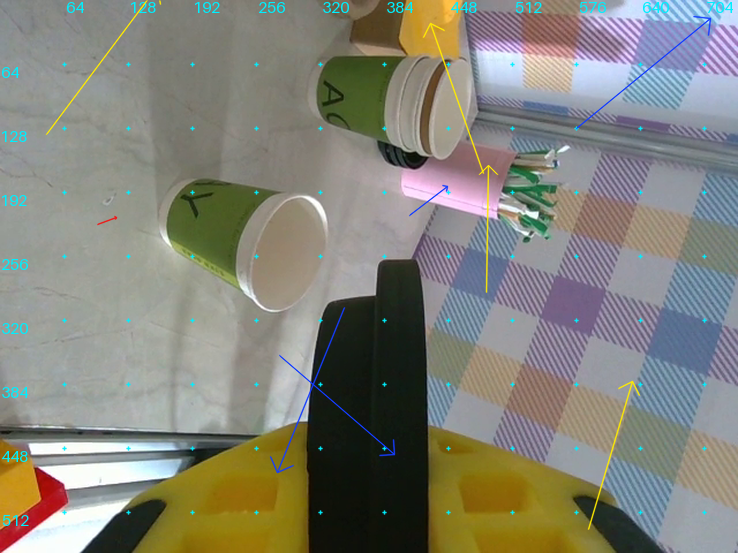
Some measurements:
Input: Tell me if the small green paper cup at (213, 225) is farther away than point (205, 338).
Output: No
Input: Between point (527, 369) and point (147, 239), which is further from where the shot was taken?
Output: point (527, 369)
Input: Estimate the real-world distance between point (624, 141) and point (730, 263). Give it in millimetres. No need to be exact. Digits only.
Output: 281
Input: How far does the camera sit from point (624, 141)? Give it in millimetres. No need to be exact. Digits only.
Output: 848
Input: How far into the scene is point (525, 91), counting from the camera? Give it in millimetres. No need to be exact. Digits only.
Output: 878
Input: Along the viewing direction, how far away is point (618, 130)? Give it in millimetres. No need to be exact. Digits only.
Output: 854
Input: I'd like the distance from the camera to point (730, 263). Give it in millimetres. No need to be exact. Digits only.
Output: 756
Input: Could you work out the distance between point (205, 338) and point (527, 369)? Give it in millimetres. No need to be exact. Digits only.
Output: 586
